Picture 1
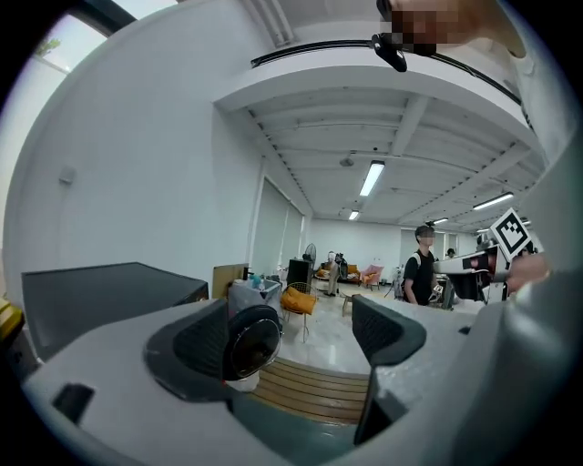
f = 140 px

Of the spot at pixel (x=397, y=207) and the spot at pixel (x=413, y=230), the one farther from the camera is the spot at pixel (x=413, y=230).
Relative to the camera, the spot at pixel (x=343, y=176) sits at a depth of two hundred seventy-seven centimetres.
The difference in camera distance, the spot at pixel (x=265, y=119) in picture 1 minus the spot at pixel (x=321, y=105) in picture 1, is thirty centimetres.
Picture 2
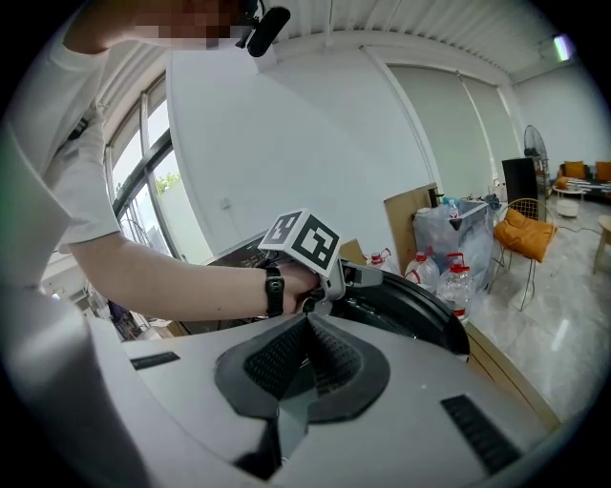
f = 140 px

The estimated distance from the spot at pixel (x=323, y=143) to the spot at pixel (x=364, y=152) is thirty-seven centimetres.
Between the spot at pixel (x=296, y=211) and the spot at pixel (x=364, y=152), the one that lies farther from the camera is the spot at pixel (x=364, y=152).
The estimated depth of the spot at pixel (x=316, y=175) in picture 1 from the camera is two hundred ninety-two centimetres.
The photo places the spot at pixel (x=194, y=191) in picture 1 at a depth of one hundred seven centimetres.
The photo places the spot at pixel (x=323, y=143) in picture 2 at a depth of one hundred eight centimetres.
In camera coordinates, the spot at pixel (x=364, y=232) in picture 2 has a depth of one hundred twenty-six centimetres.
